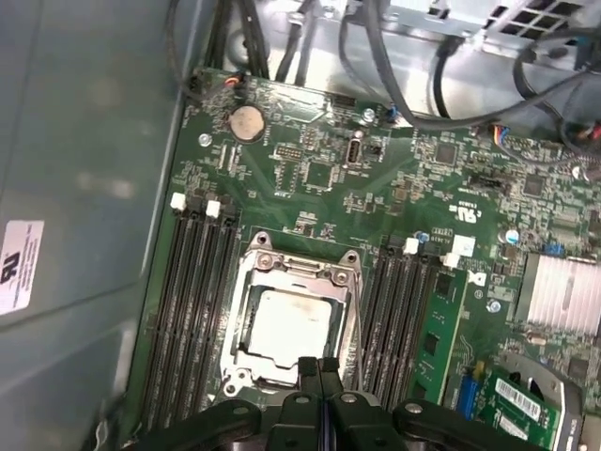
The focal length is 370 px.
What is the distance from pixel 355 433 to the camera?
0.092m

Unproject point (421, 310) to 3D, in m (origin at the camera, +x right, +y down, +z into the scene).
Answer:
(0.074, 0.049, 0.224)

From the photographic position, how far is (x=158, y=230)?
227 mm

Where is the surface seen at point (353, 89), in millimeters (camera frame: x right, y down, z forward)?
(36, -91, 241)

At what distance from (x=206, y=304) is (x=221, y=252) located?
0.109ft

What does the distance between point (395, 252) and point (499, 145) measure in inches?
3.34

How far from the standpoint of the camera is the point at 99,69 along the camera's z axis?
5.43 inches

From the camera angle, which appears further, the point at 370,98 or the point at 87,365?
the point at 370,98

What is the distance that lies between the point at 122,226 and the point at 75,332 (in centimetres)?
5.3

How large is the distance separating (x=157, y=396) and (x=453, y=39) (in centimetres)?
28.9

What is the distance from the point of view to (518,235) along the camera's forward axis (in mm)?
229

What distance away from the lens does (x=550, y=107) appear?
0.721 feet

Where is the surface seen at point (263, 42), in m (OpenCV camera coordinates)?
(-0.022, -0.118, 0.235)

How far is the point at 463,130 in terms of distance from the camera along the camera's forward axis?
229mm

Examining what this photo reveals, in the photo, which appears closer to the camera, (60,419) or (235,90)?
(60,419)

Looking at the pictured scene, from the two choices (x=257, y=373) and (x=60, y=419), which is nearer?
(x=60, y=419)

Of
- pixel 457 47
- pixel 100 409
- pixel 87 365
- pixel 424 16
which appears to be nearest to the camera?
pixel 424 16

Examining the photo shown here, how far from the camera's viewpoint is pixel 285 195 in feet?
0.746

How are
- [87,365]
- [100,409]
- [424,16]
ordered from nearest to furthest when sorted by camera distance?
[424,16], [87,365], [100,409]

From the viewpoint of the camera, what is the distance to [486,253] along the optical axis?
22.9cm

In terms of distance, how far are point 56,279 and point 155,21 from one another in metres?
0.124

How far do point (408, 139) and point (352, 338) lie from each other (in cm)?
12.7

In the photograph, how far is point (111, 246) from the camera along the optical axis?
0.176 meters
